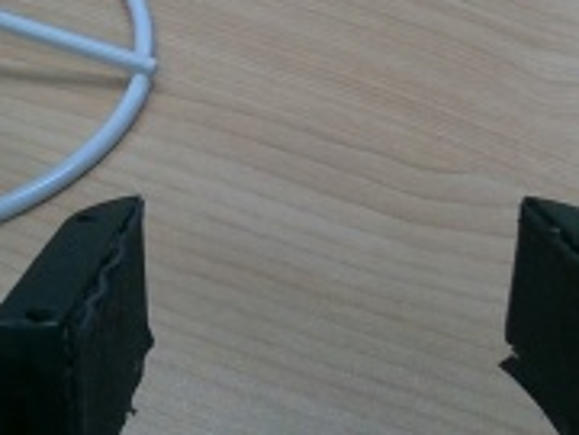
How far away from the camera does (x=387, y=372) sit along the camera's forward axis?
154 mm

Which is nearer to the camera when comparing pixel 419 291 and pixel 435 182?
pixel 419 291

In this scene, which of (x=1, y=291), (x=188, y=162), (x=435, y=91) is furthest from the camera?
(x=435, y=91)

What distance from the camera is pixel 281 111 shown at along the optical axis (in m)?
0.199

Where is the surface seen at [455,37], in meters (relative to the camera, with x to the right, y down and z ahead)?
(0.053, -0.058, 0.224)

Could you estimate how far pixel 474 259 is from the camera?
0.569 ft

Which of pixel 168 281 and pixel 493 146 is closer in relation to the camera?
pixel 168 281

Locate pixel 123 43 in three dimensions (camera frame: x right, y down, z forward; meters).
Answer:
(-0.050, -0.053, 0.210)

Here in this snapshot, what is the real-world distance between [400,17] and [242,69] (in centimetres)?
5.8

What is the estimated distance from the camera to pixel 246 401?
148mm

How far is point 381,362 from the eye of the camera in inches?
6.11

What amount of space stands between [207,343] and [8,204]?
0.198 ft

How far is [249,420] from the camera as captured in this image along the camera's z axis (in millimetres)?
145

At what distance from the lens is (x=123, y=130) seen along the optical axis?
18.6cm

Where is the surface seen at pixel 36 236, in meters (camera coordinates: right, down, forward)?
(-0.061, 0.005, 0.167)

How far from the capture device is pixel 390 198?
0.183 metres

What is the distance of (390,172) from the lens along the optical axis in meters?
0.188

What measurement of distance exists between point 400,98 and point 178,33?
0.233 ft

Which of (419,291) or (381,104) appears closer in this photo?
(419,291)

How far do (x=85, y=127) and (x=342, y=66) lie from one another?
0.078 metres

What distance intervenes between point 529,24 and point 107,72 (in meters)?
0.137

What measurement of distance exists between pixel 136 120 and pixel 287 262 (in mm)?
61

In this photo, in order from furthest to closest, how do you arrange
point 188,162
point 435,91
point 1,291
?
point 435,91, point 188,162, point 1,291
